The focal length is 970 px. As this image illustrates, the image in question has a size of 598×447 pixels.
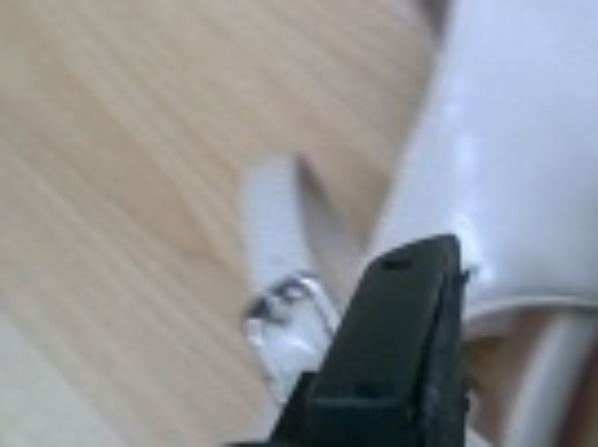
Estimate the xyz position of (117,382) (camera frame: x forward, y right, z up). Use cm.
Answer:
(21.7, -3.6, -3.4)

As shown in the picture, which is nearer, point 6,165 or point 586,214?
point 586,214

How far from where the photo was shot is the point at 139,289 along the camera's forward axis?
223mm

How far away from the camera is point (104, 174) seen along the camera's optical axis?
0.236m

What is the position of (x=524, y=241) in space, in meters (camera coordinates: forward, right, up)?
(0.129, 0.031, -0.002)

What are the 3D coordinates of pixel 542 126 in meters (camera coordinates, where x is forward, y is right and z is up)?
(0.132, 0.034, 0.014)

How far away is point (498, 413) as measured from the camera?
133 millimetres

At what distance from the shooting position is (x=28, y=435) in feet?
0.720

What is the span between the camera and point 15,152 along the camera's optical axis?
0.806ft

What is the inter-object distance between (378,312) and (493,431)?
0.056 meters

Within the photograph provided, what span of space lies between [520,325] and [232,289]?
3.64 inches

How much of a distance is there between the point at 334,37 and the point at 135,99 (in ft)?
0.160

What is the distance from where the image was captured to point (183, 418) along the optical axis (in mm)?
210

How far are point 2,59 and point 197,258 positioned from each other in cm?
7.6

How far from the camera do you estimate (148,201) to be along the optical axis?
0.230 m

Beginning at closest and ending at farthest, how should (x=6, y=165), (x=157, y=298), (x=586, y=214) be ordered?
(x=586, y=214) → (x=157, y=298) → (x=6, y=165)

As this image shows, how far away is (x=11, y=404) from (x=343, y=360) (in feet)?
0.527

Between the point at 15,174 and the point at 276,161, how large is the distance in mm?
63

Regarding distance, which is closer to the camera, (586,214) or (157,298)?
(586,214)

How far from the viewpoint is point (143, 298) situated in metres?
0.222

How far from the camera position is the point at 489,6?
0.456 ft

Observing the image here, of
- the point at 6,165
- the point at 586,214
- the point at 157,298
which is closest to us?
the point at 586,214
